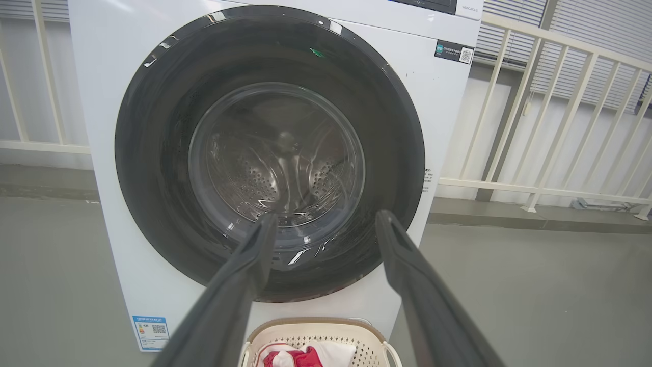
What's the depth to point (319, 121)?
0.416 metres
nearer the camera? point (570, 188) or point (197, 68)
Point (197, 68)
Give the 3D distance separating point (159, 316) and point (570, 188).
2.400 metres
Depth comparison between point (540, 143) and point (159, 316): which is farther?
Point (540, 143)
Checking: how far is point (461, 72) from point (540, 143)?
1.618 metres
